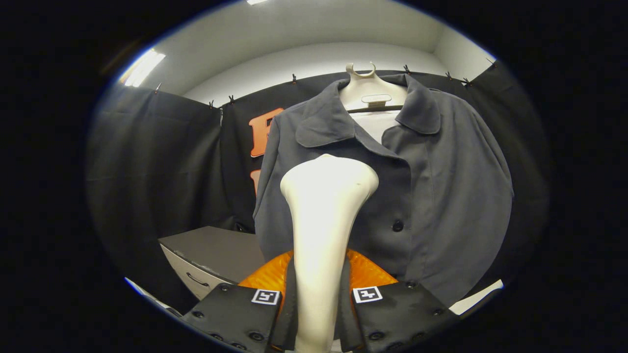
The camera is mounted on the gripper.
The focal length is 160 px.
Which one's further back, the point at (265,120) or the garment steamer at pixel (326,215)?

The point at (265,120).

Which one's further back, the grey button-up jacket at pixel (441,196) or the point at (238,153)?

The point at (238,153).

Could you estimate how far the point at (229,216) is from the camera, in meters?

Approximately 1.108m.

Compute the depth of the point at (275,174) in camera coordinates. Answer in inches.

Approximately 10.2in.

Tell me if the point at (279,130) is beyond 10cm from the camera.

Yes.

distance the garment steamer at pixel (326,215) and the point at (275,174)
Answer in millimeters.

Approximately 165mm.

